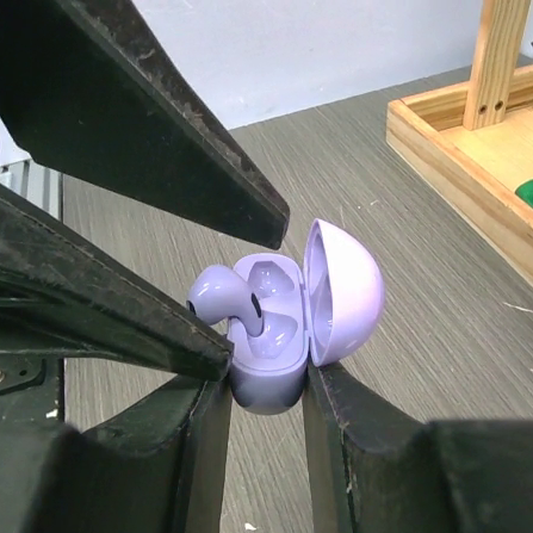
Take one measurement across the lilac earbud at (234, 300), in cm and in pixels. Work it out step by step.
Physical size ≈ 1.9 cm
Opposite edges: (191, 288), (260, 307)
Size in the image = √((260 − 191)² + (307 − 288)²) = 72 px
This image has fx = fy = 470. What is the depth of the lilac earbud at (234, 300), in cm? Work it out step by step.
Depth = focal length × physical size ÷ size in the image = 470 × 1.9 ÷ 72 = 12.4 cm
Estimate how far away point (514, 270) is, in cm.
41.0
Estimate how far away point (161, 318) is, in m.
0.09
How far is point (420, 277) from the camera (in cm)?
41.9
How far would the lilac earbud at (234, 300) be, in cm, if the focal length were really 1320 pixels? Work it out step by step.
Depth = focal length × physical size ÷ size in the image = 1320 × 1.9 ÷ 72 = 34.8 cm
